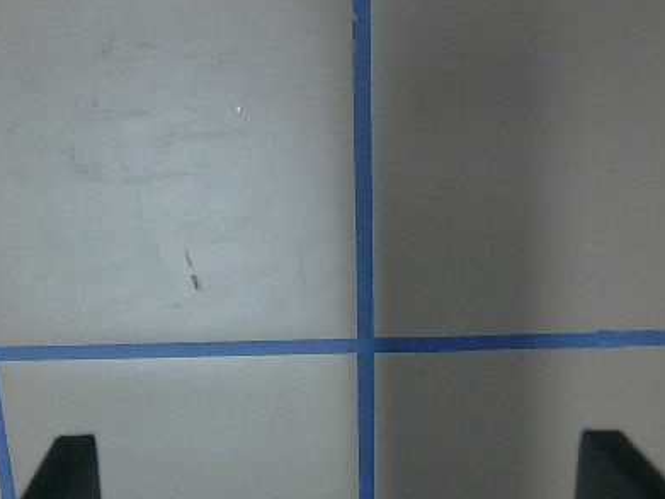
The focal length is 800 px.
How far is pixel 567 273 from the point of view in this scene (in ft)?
1.560

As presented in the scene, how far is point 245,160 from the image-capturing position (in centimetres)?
45.3

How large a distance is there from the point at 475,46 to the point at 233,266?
0.605ft

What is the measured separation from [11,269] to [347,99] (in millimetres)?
226

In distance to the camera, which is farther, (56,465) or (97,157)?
(97,157)

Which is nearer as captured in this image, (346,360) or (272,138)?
(272,138)

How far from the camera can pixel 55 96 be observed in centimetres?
44.1

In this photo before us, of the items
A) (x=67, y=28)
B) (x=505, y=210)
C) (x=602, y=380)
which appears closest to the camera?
(x=67, y=28)

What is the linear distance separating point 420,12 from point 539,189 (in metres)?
0.120

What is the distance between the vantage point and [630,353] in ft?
1.611

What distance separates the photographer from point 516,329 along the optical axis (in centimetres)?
48.6

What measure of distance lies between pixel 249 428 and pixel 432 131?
8.55 inches

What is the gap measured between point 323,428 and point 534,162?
0.207 meters

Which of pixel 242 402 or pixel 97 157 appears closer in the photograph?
pixel 97 157

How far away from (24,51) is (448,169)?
24.6 centimetres

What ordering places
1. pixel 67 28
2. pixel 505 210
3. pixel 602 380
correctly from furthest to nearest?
pixel 602 380 > pixel 505 210 > pixel 67 28

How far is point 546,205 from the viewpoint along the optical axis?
46.3 centimetres

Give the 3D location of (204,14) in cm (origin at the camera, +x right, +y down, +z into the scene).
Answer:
(-6.9, -12.7, 42.9)

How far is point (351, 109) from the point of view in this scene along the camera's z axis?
445 millimetres

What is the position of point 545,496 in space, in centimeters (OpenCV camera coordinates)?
(13.6, 15.9, 52.0)

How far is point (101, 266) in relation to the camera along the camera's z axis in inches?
18.56

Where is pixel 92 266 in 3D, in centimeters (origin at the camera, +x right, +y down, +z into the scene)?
(-14.5, 1.0, 47.1)

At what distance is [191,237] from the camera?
0.466 m
